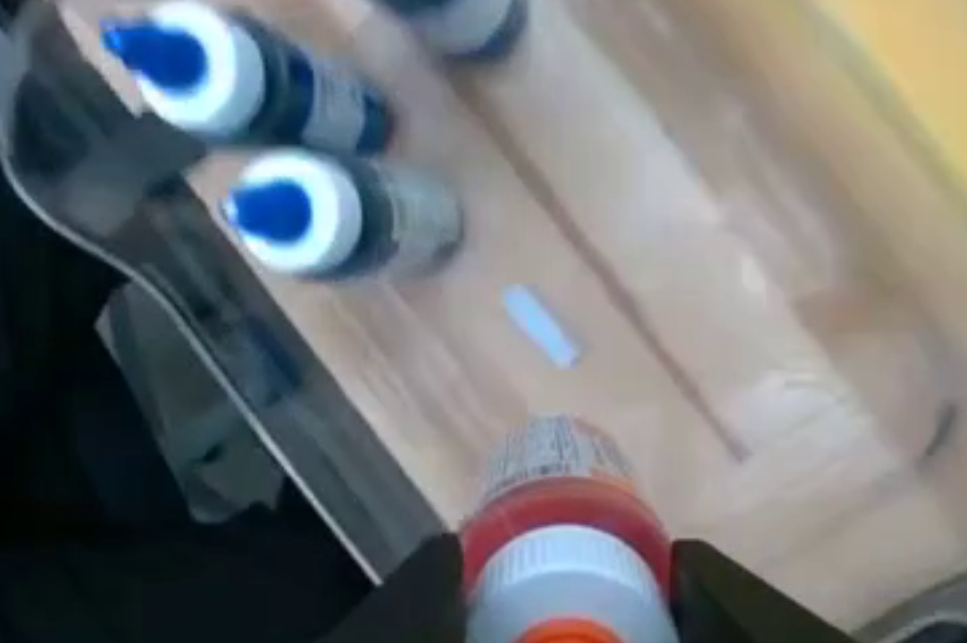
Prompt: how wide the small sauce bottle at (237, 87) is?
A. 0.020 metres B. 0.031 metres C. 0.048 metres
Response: B.

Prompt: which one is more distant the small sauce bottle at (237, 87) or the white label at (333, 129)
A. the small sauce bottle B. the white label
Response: B.

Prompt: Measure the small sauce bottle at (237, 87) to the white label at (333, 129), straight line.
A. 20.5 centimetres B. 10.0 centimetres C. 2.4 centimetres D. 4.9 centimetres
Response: D.

